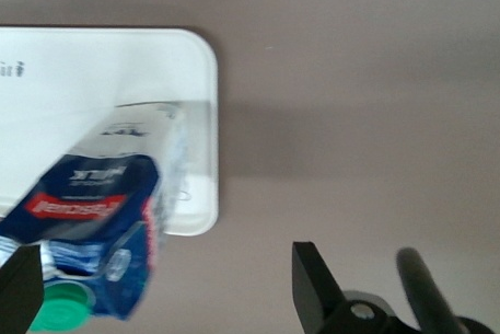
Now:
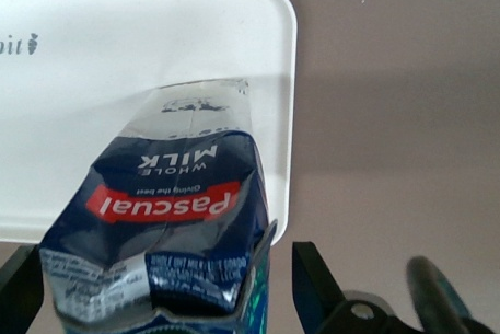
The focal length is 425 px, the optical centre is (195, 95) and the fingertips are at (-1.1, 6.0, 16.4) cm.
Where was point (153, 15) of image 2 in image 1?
[109, 52]
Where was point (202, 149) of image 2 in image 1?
[112, 168]
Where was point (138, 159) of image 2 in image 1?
[71, 172]
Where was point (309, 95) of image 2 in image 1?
[231, 116]
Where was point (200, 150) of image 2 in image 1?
[114, 169]
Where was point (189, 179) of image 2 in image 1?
[99, 190]
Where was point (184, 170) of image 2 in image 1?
[99, 183]
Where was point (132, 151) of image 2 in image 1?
[71, 166]
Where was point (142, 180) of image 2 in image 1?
[69, 188]
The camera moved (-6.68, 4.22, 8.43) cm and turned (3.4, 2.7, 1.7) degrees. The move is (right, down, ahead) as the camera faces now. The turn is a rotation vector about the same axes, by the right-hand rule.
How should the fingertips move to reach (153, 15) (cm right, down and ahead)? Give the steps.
Match in image 1: (109, 52)
Lens distortion: small
Without the rotation = (109, 52) rotated by (-3.4, -2.7, -1.7) degrees = (87, 80)
Disparity in x = 87 - 153 = -66 px
Pixels from centre = 87 - 195 = -108 px
Depth = (focal length * move right - pixels from centre * move ahead) / disparity = (425 * (-6.68) - (-108) * 8.43) / (-66) = (-2839 - (-910.44)) / (-66) = -1928.56 / (-66) = 29.2 cm
Right of the camera = (x - centre x) * depth / focal length = (153 - 195) * 29.2 / 425 = -2.9 cm
Down from the camera = (y - centre y) * depth / focal length = (15 - 95) * 29.2 / 425 = -5.5 cm
From the fingertips = (right, down, depth) - fingertips = (-2.9, -5.5, 29.2) - (-1.1, 6.0, 16.4) = (-1.8, -11.5, 12.8) cm
Between the fingers? no
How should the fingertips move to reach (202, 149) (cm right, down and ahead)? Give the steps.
Match in image 1: (112, 168)
Lens distortion: small
Without the rotation = (112, 168) rotated by (-3.4, -2.7, -1.7) degrees = (92, 198)
Disparity in x = 92 - 202 = -110 px
Pixels from centre = 92 - 195 = -103 px
Depth = (focal length * move right - pixels from centre * move ahead) / disparity = (425 * (-6.68) - (-103) * 8.43) / (-110) = (-2839 - (-868.29)) / (-110) = -1970.71 / (-110) = 17.9 cm
Right of the camera = (x - centre x) * depth / focal length = (202 - 195) * 17.9 / 425 = 0.3 cm
Down from the camera = (y - centre y) * depth / focal length = (149 - 95) * 17.9 / 425 = 2.3 cm
From the fingertips = (right, down, depth) - fingertips = (0.3, 2.3, 17.9) - (-1.1, 6.0, 16.4) = (1.4, -3.7, 1.5) cm
Between the fingers? no
